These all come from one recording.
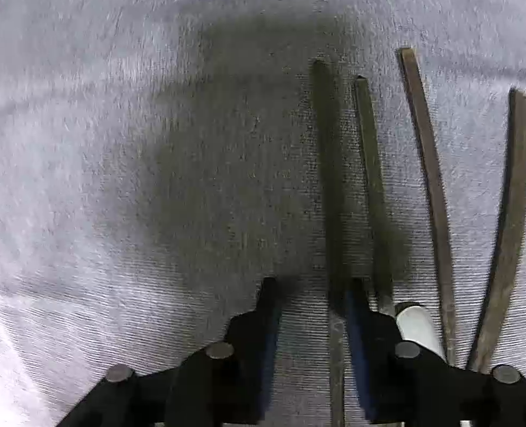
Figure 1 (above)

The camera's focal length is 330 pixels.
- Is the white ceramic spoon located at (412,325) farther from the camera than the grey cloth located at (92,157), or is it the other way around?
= grey cloth
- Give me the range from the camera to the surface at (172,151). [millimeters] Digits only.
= 126
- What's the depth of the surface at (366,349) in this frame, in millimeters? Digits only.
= 80
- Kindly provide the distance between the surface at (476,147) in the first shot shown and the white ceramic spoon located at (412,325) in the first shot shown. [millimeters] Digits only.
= 76
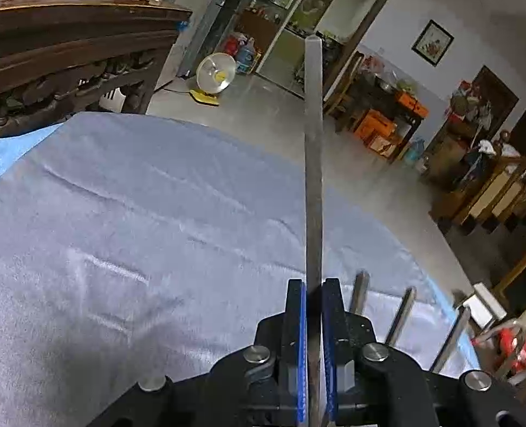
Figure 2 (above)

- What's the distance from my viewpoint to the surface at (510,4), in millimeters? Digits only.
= 2668
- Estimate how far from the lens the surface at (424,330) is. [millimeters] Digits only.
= 504
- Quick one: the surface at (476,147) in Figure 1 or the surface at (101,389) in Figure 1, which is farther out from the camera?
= surface at (476,147) in Figure 1
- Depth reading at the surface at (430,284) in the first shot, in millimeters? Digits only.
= 114
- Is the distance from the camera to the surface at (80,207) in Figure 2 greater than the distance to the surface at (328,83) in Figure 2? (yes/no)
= No.
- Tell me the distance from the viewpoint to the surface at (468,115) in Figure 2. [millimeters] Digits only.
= 4211
